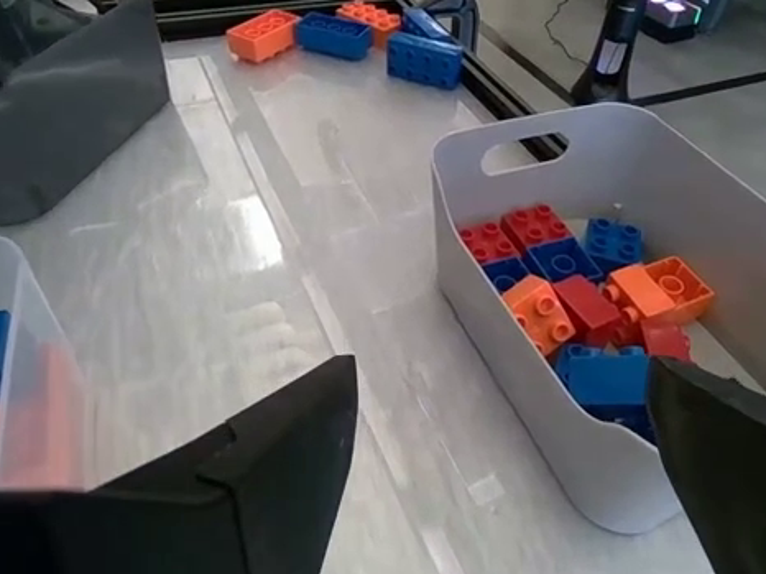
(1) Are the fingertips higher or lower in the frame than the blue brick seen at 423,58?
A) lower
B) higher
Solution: A)
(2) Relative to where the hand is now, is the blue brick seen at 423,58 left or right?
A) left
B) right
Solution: A)
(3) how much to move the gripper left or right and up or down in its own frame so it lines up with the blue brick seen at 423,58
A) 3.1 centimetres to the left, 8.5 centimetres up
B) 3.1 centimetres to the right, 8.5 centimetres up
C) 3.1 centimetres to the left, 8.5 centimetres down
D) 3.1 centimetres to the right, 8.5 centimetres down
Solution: A)
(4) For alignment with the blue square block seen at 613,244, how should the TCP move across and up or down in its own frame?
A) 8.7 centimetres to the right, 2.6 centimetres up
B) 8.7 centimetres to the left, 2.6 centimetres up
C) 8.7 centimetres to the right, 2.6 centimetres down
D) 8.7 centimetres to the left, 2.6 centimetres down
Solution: C)
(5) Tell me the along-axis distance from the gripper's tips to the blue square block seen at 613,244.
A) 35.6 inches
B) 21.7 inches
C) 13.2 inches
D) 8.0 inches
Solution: D)
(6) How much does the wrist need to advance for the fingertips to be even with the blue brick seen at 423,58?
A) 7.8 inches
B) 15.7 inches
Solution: B)
